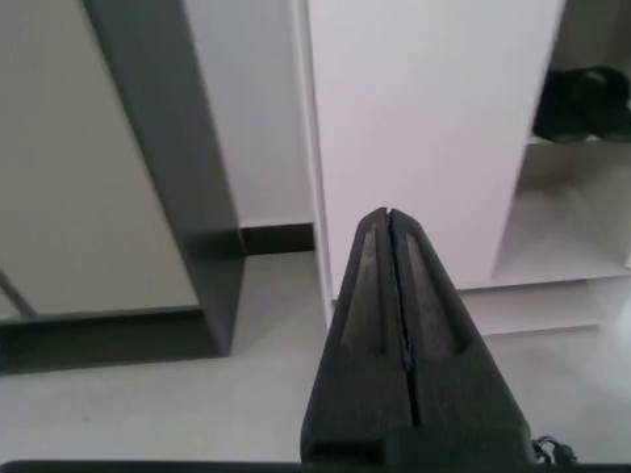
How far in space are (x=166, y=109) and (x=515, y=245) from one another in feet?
1.932

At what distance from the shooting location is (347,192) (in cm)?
55.8

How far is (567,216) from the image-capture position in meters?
0.760

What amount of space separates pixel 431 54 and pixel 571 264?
45.0 cm

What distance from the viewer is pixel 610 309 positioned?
28.85 inches

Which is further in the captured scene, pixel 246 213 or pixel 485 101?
pixel 246 213

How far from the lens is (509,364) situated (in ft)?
2.366

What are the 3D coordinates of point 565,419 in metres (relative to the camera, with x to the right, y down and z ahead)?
(0.403, 0.295, 0.650)

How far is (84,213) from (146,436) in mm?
365

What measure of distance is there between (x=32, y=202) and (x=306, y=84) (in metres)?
0.370

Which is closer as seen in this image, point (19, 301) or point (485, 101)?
point (485, 101)

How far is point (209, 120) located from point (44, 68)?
33.0cm

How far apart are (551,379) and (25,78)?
839mm

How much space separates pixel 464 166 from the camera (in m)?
0.533

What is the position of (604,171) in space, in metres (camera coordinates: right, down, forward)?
(0.513, -0.116, 0.719)

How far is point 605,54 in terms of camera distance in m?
0.703

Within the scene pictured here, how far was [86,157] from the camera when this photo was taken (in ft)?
1.705

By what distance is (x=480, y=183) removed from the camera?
0.549m

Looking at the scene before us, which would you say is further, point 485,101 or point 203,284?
point 203,284

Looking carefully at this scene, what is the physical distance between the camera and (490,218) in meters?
0.587

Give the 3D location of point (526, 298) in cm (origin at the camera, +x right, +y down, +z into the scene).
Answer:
(39.5, 11.7, 76.8)

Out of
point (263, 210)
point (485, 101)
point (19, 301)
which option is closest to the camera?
point (485, 101)

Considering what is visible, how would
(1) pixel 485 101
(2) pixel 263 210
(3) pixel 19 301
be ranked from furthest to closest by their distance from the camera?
1. (2) pixel 263 210
2. (3) pixel 19 301
3. (1) pixel 485 101
